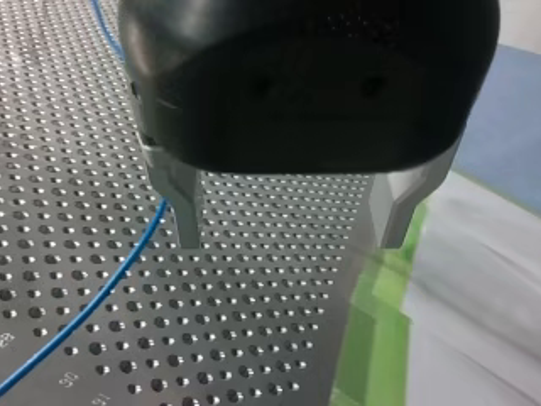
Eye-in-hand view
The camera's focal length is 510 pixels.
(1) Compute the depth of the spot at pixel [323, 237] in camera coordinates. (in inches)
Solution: 19.0 inches.
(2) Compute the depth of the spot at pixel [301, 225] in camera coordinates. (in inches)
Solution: 19.1 inches.
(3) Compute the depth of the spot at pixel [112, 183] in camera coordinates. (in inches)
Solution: 16.4 inches.
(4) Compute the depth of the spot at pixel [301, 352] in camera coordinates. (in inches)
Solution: 13.7 inches.
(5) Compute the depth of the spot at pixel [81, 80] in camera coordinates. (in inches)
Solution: 21.1 inches.
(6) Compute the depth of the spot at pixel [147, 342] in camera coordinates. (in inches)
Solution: 12.0 inches.
